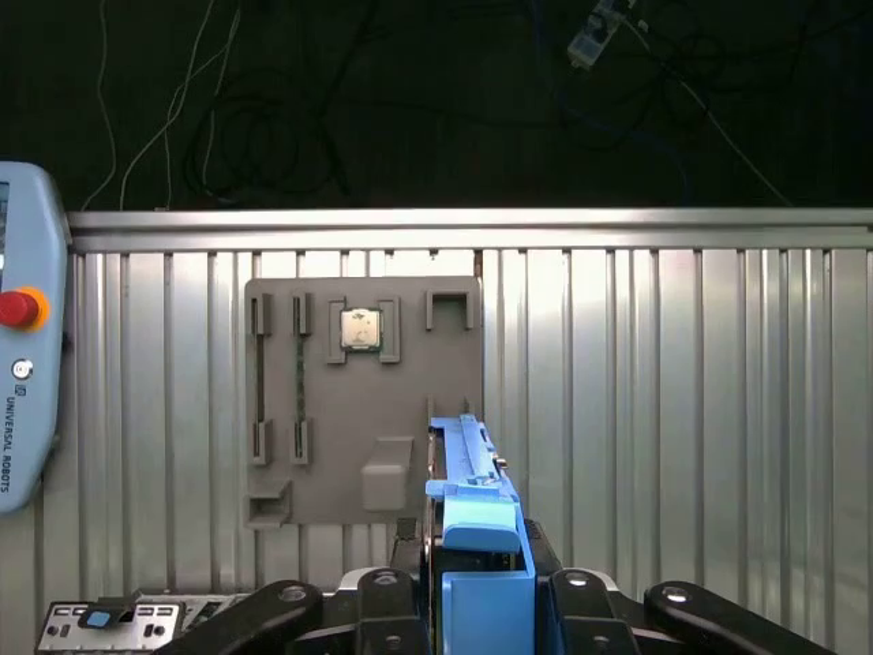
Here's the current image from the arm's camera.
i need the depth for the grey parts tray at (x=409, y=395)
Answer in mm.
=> 472 mm
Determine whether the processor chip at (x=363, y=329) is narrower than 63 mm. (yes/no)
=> yes
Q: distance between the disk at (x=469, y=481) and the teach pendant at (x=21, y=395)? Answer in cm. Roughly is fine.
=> 46 cm
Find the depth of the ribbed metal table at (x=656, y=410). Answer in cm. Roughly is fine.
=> 48 cm
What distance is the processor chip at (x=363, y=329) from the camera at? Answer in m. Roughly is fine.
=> 0.46 m
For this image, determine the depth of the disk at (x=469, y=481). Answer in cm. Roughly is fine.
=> 16 cm
